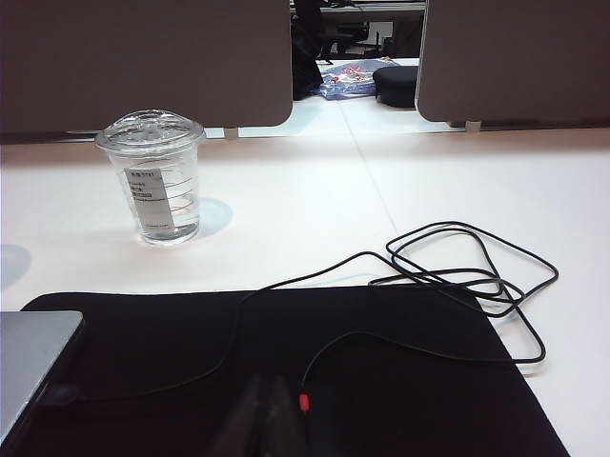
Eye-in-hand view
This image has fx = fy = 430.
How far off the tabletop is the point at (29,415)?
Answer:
1.8 centimeters
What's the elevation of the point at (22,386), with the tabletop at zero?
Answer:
2.4 centimeters
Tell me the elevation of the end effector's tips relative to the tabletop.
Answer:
14.9 centimeters
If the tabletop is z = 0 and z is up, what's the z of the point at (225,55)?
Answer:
13.0 centimeters
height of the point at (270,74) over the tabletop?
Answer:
10.2 centimeters
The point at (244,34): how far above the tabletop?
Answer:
15.9 centimeters
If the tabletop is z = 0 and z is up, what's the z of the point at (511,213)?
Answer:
0.0 centimeters
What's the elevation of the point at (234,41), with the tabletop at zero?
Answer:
15.0 centimeters
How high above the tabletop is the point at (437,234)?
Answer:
0.0 centimeters
